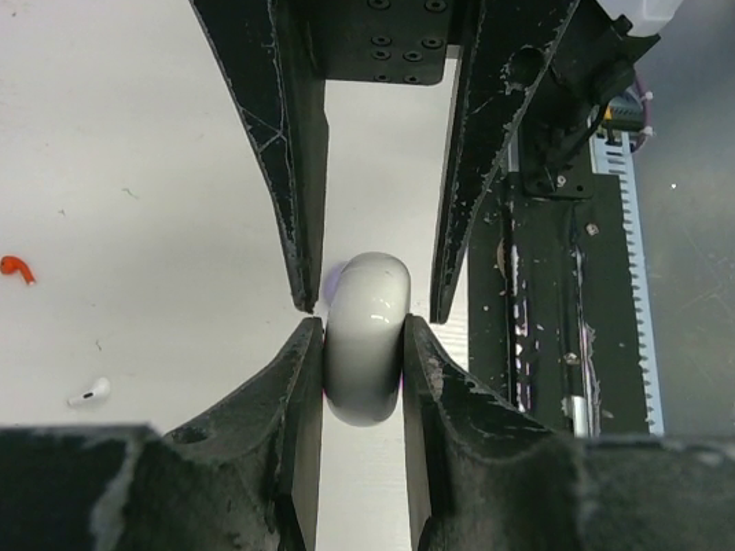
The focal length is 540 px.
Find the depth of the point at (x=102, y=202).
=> About 472mm.
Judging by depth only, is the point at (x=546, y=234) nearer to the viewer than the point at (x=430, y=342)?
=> No.
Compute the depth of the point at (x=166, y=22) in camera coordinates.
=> About 534mm.
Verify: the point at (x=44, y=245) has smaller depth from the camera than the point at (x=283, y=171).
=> No.
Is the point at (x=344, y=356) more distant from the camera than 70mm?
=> Yes.
